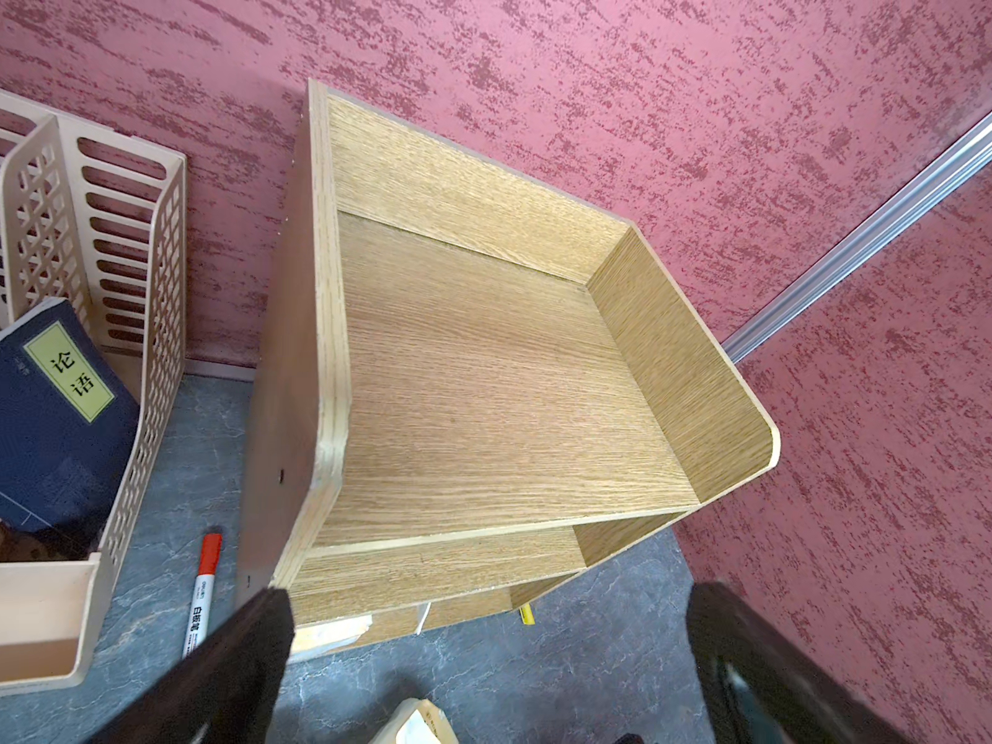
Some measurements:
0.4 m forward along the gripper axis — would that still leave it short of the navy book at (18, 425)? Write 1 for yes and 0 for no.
0

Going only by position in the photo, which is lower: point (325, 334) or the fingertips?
The fingertips are lower in the photo.

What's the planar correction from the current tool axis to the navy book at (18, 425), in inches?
To center the navy book at (18, 425) on the tool axis, the gripper moves 14.5 in left and 3.7 in down.

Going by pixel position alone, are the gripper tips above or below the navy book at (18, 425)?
The gripper tips appear below the navy book at (18, 425) in the image.

